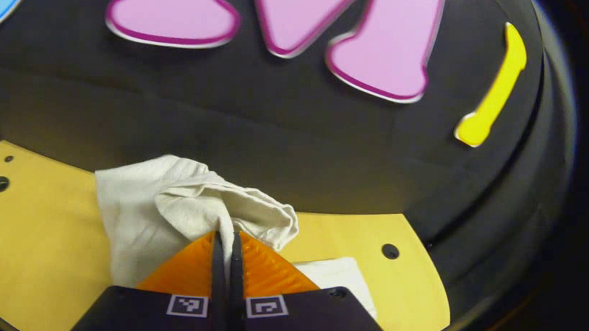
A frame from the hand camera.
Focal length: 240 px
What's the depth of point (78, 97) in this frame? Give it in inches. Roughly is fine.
It's roughly 6 inches from the lens.
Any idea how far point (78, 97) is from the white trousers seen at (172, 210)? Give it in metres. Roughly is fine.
Best guess: 0.19 metres.
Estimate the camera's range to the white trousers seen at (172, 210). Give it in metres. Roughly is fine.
Roughly 0.14 metres from the viewpoint.
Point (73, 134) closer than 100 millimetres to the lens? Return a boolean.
false
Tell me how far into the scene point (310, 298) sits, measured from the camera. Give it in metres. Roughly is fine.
0.08 metres, roughly.
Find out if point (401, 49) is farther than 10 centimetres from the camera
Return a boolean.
true
